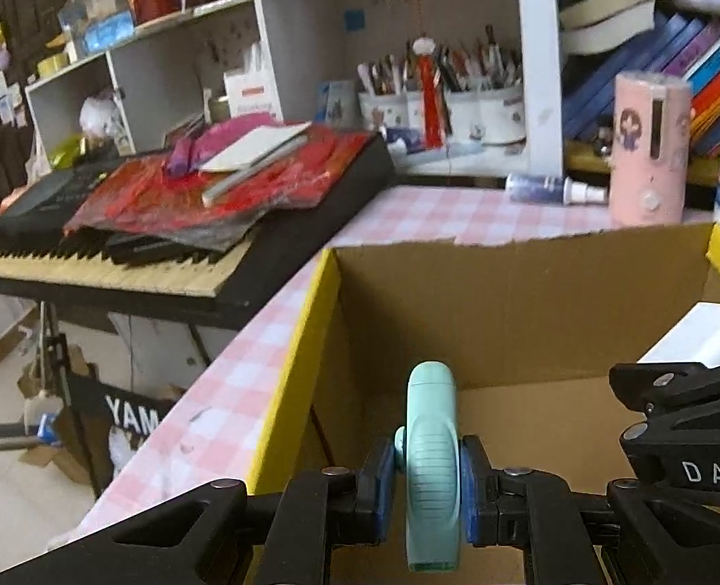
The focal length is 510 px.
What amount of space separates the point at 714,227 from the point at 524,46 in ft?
1.157

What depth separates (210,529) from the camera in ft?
0.252

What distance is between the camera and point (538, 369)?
315mm

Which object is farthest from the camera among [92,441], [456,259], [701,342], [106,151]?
[92,441]

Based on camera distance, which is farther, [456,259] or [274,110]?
[274,110]

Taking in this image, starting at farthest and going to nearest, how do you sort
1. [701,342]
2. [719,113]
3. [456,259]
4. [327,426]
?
[719,113]
[456,259]
[327,426]
[701,342]

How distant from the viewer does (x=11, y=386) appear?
5.820ft

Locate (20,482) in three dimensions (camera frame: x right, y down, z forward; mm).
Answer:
(-1159, 591, 1321)

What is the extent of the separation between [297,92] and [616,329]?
25.69 inches

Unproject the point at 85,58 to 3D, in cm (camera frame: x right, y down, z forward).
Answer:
(-60.3, -50.3, 89.1)

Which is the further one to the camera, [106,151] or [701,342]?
[106,151]

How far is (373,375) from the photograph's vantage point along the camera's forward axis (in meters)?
0.329

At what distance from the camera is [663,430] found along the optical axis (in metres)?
0.098

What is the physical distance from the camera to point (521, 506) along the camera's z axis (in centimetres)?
9.0

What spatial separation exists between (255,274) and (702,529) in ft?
1.527

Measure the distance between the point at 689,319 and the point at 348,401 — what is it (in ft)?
0.630

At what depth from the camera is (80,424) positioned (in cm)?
114.9

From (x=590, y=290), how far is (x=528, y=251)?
0.155ft

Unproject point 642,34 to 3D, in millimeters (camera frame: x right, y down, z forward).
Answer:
(334, -329, 498)

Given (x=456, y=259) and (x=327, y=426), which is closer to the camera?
(x=327, y=426)

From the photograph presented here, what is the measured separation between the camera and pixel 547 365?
1.024 ft

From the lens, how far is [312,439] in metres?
0.219

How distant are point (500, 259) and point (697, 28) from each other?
48.4 centimetres
